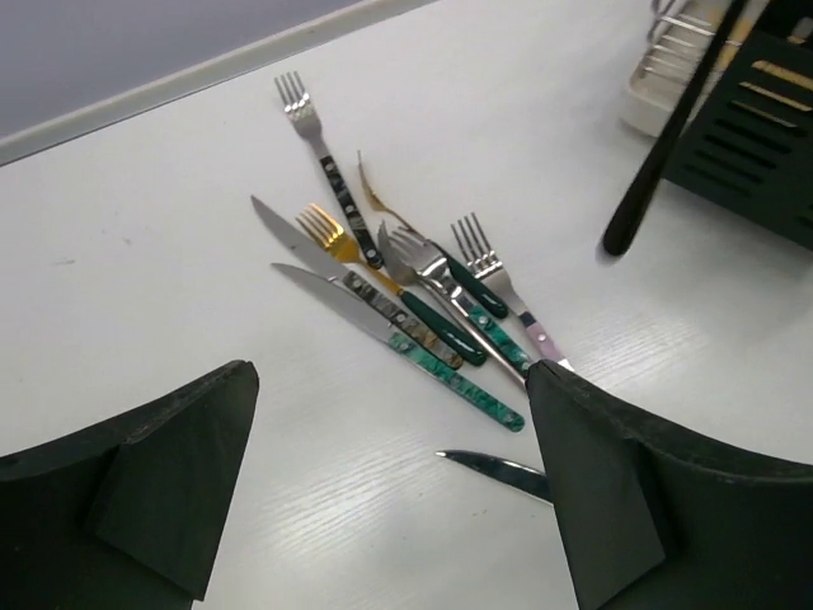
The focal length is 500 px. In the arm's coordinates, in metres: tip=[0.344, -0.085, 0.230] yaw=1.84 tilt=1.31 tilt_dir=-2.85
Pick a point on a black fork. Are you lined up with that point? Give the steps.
Black fork: at (670, 127)
Where the gripper would land, going straight down: (428, 461)
Error right in the picture ≈ 0.197 m
Error up in the picture ≈ 0.244 m
Picture right, in the arm's axes = (cos(yaw), sin(yaw)) = (cos(1.84), sin(1.84)) = (-0.266, 0.964)
Picture up, in the arm's axes = (-sin(yaw), cos(yaw)) = (-0.964, -0.266)
Move = error right · picture right + error up · picture up = 0.197 · (-0.266, 0.964) + 0.244 · (-0.964, -0.266) = (-0.288, 0.125) m
New position = tip + move = (0.344, -0.085) + (-0.288, 0.125) = (0.056, 0.040) m
Length of the move = √((-0.288)² + 0.125²) = 0.314 m
Lined up (within 0.02 m)? 0.314 ≥ 0.02, so no
